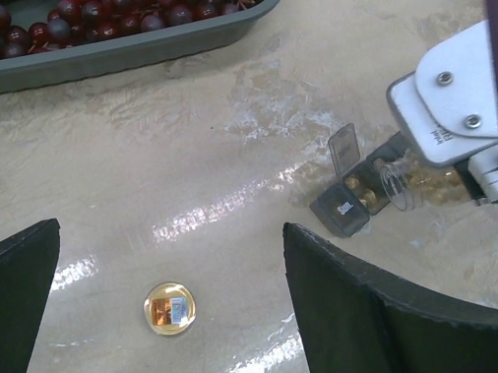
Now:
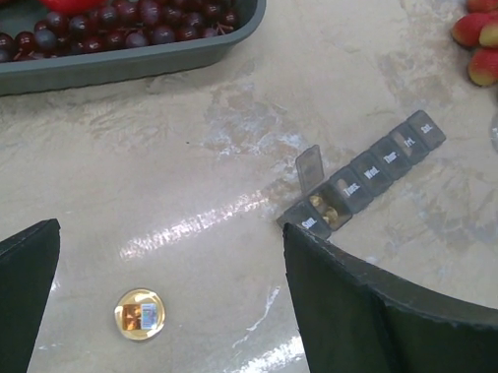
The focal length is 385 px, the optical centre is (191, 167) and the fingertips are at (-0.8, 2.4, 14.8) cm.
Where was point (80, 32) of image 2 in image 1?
[93, 19]
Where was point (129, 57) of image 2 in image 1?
[144, 42]
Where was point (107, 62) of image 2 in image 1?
[122, 49]
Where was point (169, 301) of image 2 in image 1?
[199, 294]
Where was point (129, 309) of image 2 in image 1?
[158, 304]
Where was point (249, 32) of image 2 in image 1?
[272, 6]
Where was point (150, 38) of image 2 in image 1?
[166, 20]
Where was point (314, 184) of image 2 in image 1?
[349, 165]
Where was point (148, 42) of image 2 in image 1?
[164, 24]
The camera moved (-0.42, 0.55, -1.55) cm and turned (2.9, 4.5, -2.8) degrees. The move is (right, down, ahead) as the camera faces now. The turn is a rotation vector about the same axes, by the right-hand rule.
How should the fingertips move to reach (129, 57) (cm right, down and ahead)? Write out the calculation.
Same point in image 1: (144, 42)
Lens distortion: small
Without the rotation = (144, 42) rotated by (-2.9, -4.5, 2.8) degrees = (120, 59)
Disparity in x = 120 − 129 = -9 px, too small to triangulate
Estimated depth ≈ 31.1 cm
Right of the camera = (x − centre x) × depth / focal length = (129 − 191) × 31.1 / 385 = -5.0 cm
Down from the camera = (y − centre y) × depth / focal length = (57 − 167) × 31.1 / 385 = -8.9 cm
Offset = (right, down, depth) − fingertips = (-5.0, -8.9, 31.1) − (-0.8, 2.4, 14.8) = (-4.2, -11.3, 16.3) cm
Between the fingers? no
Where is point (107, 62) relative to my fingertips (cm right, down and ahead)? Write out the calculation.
Same point in image 1: (122, 49)
Lens distortion: small
Without the rotation = (122, 49) rotated by (-2.9, -4.5, 2.8) degrees = (97, 64)
Disparity in x = 97 − 107 = -10 px
Pixels from centre = 97 − 191 = -94 px
Depth = (focal length × move right − pixels from centre × move ahead) / disparity = (385 × (-0.42) − (-94) × (-1.55)) / (-10) = (-161.7 − 145.7) / (-10) = -307.4 / (-10) = 30.7 cm
Right of the camera = (x − centre x) × depth / focal length = (107 − 191) × 30.7 / 385 = -6.7 cm
Down from the camera = (y − centre y) × depth / focal length = (62 − 167) × 30.7 / 385 = -8.4 cm
Offset = (right, down, depth) − fingertips = (-6.7, -8.4, 30.7) − (-0.8, 2.4, 14.8) = (-5.9, -10.8, 15.9) cm
Between the fingers? no
